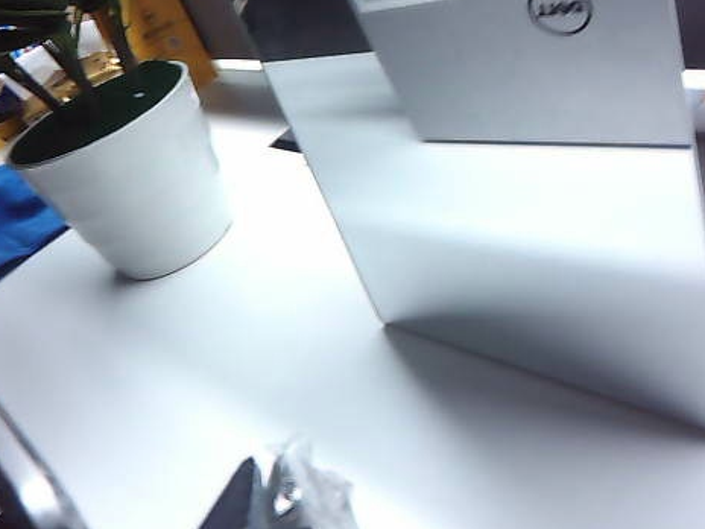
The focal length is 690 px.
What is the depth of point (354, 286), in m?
0.470
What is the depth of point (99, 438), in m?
0.434
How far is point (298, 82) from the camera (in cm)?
32.0
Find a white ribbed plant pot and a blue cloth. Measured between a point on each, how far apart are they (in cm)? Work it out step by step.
White ribbed plant pot: pixel (140, 193), depth ≈ 52.3 cm
Blue cloth: pixel (8, 224), depth ≈ 77.3 cm
Gap across the image ≈ 21.7 cm
Depth gap = 77.3 - 52.3 = 25.0 cm
Straight-line distance = √(gap across the image² + depth gap²) = √(21.7² + 25.0²) = 33.1 cm
